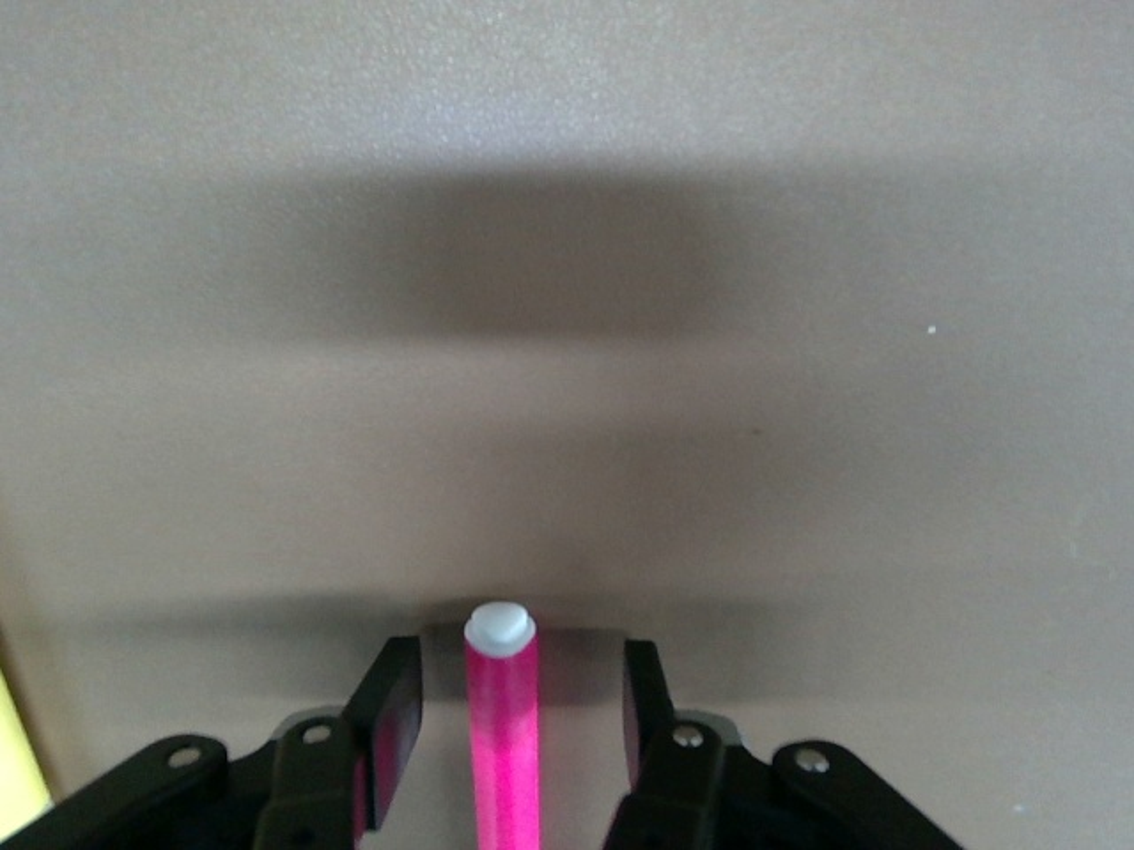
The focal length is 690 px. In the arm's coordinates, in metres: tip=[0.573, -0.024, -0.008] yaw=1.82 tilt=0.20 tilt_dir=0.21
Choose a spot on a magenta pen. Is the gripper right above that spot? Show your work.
Magenta pen: pixel (500, 746)
Spot straight below the gripper: (526, 677)
Error right in the image ~ -0.004 m
Error up in the image ~ -0.004 m
Image right, in the arm's axes = (cos(yaw), sin(yaw)) = (cos(1.82), sin(1.82)) = (-0.247, 0.969)
Image up, in the arm's axes = (-sin(yaw), cos(yaw)) = (-0.969, -0.247)
Move = error right * image right + error up * image up = -0.004 * (-0.247, 0.969) + (-0.004) * (-0.969, -0.247) = (0.005, -0.003) m
Goal = tip + move = (0.573, -0.024) + (0.005, -0.003) = (0.578, -0.027) m
Length of the move = sqrt(0.005**2 + (-0.003)**2) = 0.006 m
Lined up (within 0.02 m)? 0.006 < 0.02, so yes
